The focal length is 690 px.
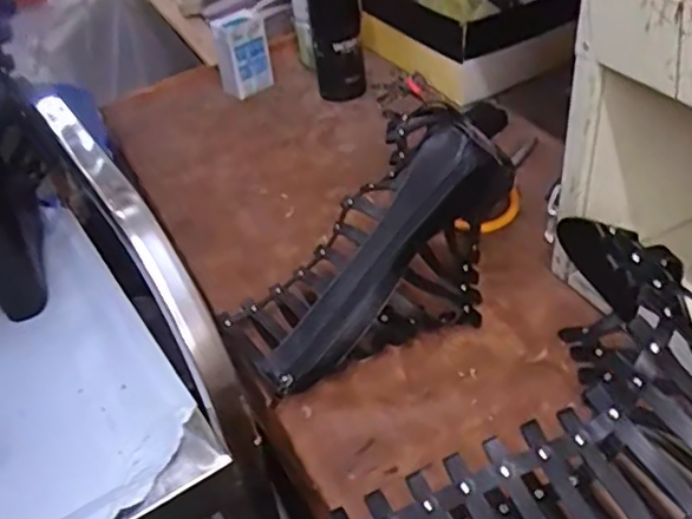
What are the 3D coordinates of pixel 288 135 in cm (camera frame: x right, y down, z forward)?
(-7.2, -15.7, 87.2)

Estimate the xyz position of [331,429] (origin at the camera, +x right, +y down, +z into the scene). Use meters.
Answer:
(-0.012, 0.135, 0.550)

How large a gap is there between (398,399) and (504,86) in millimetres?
520

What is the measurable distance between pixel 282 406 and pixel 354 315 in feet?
0.31

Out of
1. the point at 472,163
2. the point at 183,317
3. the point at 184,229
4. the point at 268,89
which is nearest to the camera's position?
the point at 183,317

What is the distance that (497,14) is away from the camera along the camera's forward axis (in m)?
0.92

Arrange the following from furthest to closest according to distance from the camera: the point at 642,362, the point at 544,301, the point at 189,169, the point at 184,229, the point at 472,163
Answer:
the point at 189,169, the point at 184,229, the point at 544,301, the point at 472,163, the point at 642,362

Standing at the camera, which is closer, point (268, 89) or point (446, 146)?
point (446, 146)

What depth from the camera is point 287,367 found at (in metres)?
0.57

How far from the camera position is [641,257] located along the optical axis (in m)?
0.49

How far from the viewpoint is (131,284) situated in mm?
913

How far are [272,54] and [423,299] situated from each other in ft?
1.71

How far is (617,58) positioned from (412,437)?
31.8 centimetres

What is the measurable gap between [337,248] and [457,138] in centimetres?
16.2

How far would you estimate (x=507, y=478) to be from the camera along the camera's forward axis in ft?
1.46

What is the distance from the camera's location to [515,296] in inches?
25.49

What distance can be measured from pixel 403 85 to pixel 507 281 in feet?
1.26

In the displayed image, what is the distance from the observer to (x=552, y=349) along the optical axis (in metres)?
0.59

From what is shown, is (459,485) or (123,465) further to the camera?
(123,465)

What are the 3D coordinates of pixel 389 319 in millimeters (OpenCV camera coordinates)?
(39, 54, 623)

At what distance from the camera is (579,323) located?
60.0cm

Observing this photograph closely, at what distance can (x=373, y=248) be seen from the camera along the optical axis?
585mm

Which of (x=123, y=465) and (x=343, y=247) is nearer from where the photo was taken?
(x=123, y=465)
